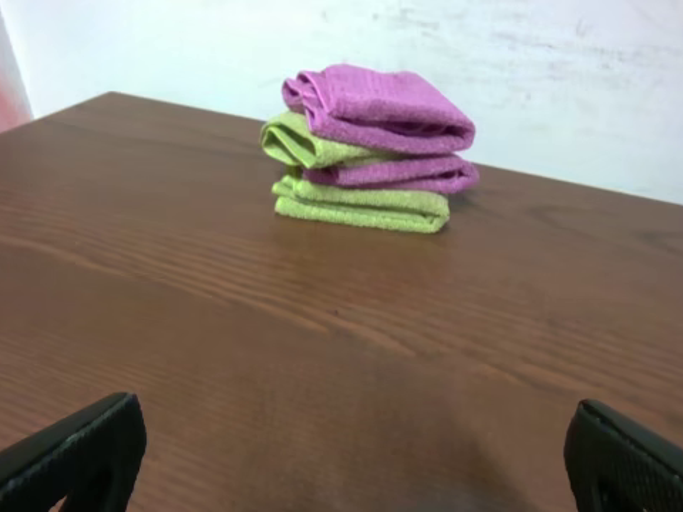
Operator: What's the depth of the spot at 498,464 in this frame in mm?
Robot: 250 mm
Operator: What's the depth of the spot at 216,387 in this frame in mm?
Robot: 278 mm
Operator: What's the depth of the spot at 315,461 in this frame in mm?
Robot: 245 mm
